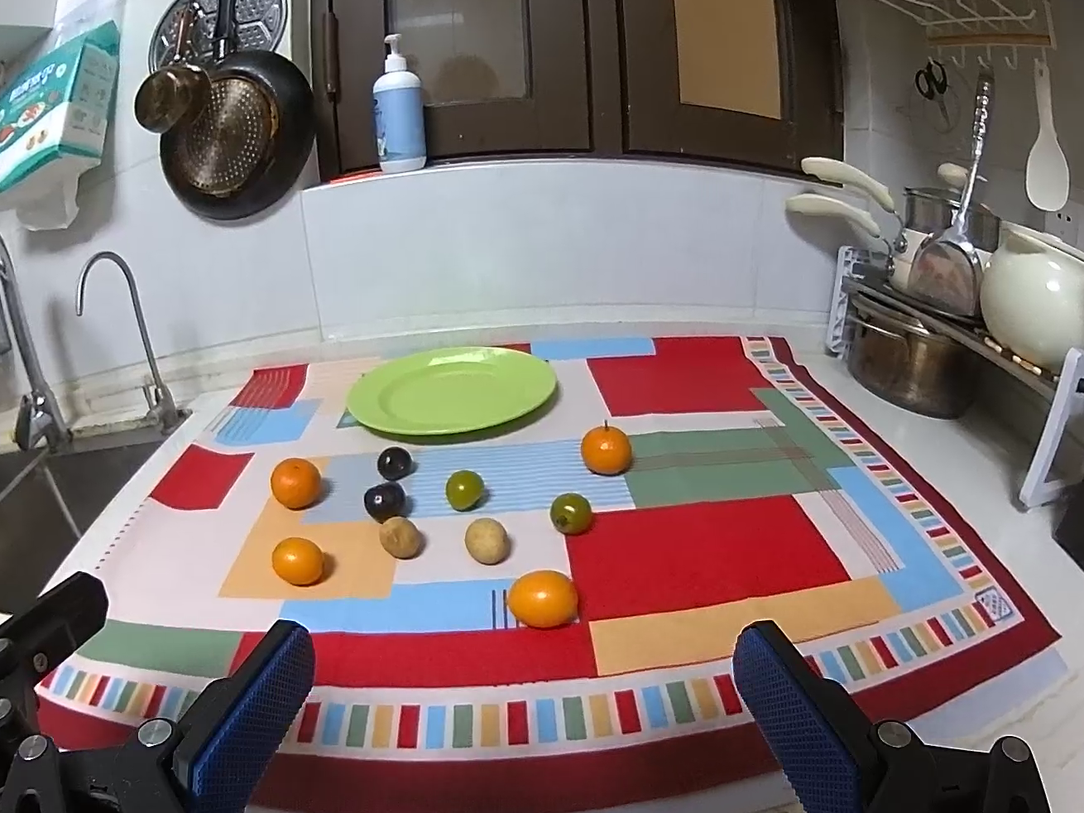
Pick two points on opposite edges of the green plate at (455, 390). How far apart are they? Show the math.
True span ≈ 21.8 cm
Edge pixels: (347, 403), (555, 378)
Span in pixels = √((555 - 347)² + (403 - 378)²) = 209 px
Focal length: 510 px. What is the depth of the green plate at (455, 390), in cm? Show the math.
Depth = focal length × true span / span in pixels = 510 × 21.8 / 209 = 53.2 cm
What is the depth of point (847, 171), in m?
0.446
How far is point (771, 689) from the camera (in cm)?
8.6
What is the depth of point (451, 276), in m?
0.595
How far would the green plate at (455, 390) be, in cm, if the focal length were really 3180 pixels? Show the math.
Depth = focal length × true span / span in pixels = 3180 × 21.8 / 209 = 331.7 cm
